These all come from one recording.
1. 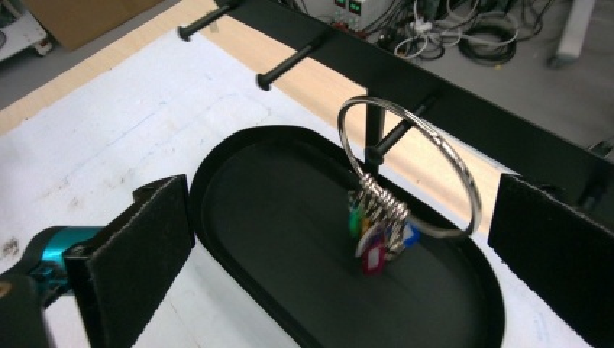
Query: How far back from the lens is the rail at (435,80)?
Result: Approximately 12.9 cm
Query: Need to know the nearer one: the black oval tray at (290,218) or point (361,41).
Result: Point (361,41)
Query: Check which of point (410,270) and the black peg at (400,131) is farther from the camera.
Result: Point (410,270)
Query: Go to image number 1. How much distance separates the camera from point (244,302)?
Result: Approximately 27.8 cm
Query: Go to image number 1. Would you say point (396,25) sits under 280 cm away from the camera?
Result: Yes
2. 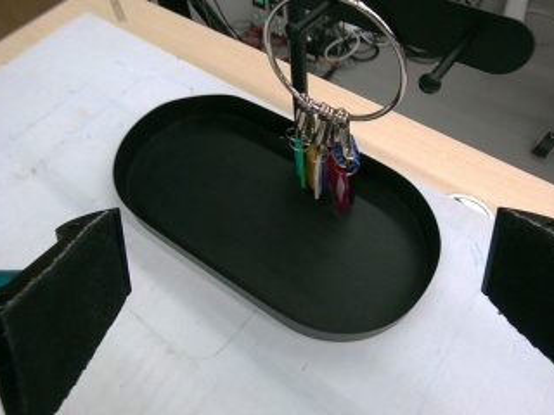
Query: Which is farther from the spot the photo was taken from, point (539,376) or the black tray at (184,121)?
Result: The black tray at (184,121)
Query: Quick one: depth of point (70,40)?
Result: Approximately 49.1 cm
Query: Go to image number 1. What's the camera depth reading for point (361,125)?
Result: Approximately 37.3 cm
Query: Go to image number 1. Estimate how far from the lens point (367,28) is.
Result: Approximately 137.3 cm
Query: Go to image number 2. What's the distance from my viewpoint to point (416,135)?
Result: Approximately 39.4 cm
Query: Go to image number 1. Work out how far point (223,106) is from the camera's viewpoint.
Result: Approximately 39.5 cm
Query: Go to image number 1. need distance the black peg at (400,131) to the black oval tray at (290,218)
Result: Approximately 19.8 cm
